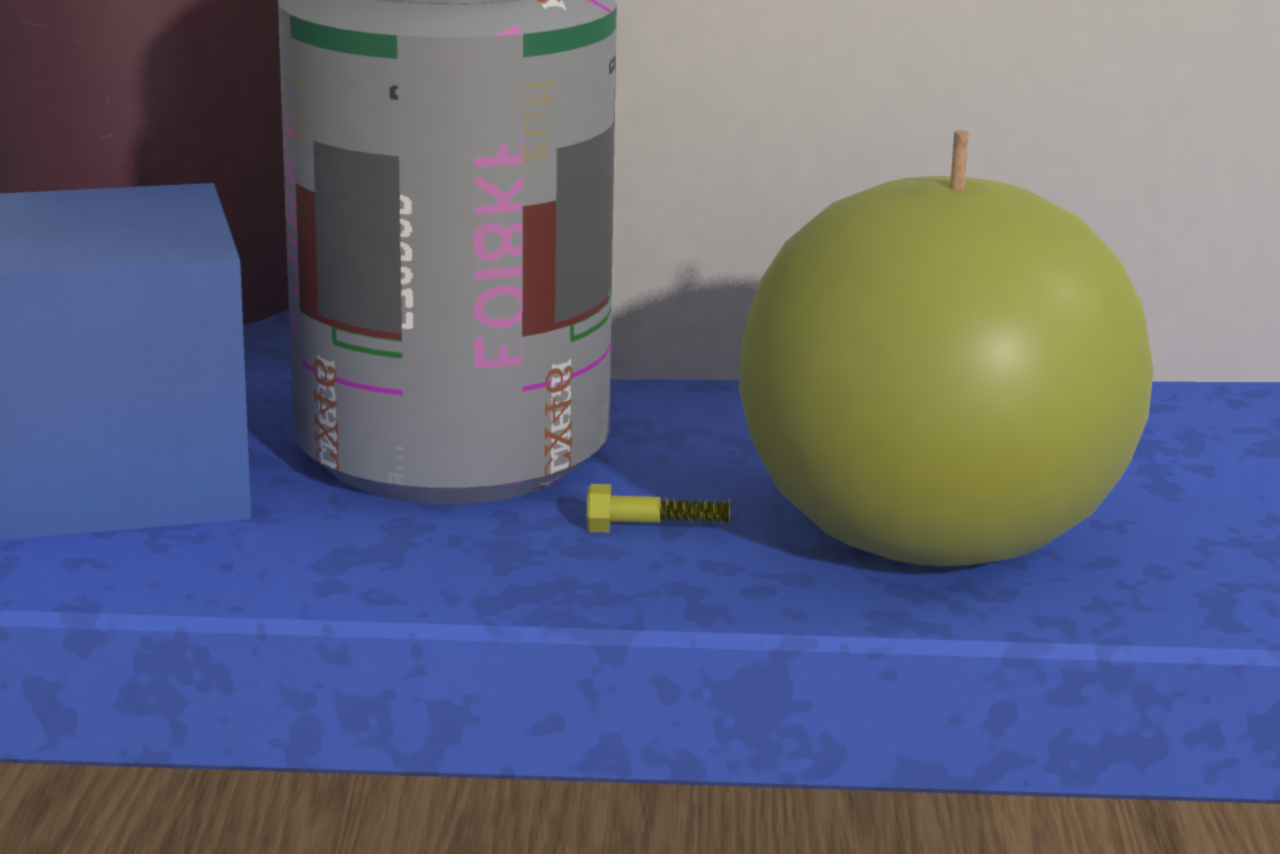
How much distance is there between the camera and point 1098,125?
50.3 centimetres

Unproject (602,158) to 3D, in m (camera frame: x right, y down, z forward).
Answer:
(-0.007, -0.050, 0.444)

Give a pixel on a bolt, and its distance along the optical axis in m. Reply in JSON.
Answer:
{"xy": [647, 509], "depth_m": 0.442}

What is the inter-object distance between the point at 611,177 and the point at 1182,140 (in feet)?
0.43

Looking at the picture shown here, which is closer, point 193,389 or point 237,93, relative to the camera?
point 193,389

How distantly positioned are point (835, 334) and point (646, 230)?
0.372 feet

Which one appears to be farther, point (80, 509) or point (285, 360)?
point (285, 360)

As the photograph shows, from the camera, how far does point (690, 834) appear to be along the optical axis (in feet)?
6.31

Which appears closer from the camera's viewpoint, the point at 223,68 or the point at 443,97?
the point at 443,97

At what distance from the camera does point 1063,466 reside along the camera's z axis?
1.320 ft

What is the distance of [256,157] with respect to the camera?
0.54 m

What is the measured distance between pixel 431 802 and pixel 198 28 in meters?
1.50

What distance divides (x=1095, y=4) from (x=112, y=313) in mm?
212

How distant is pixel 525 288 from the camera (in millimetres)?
437

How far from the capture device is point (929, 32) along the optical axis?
49.4cm

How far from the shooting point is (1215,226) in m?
0.51

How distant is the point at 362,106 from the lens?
42.3cm

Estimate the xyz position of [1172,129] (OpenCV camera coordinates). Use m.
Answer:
(0.113, -0.063, 0.504)
